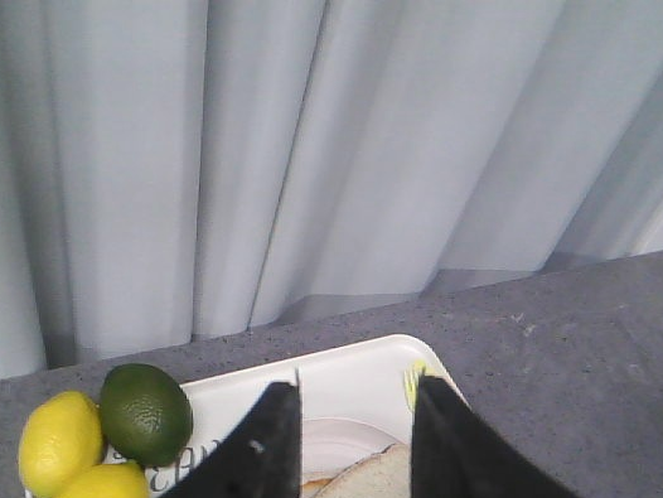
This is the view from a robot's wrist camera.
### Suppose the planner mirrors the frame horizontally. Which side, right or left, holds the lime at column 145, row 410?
right

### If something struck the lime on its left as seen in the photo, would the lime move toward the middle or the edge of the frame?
the middle

